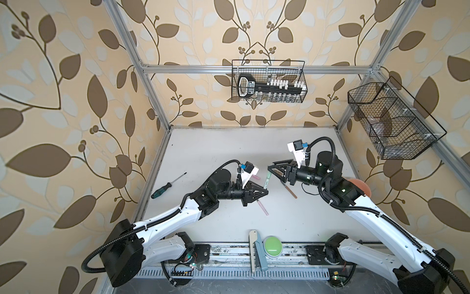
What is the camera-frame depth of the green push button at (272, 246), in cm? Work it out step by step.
Physical size ≈ 7.7 cm
Edge pixels: (263, 246), (282, 246)
Apparent size = 282 − 263 = 19 px
Focal length ≈ 180 px
Depth = focal length × physical size / apparent size = 180 × 7.7 / 19 = 72.9 cm
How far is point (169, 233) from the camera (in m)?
0.495
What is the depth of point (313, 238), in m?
0.800
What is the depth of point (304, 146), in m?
0.599
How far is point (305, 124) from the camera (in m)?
1.243
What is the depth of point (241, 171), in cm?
64.2
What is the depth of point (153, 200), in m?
0.916
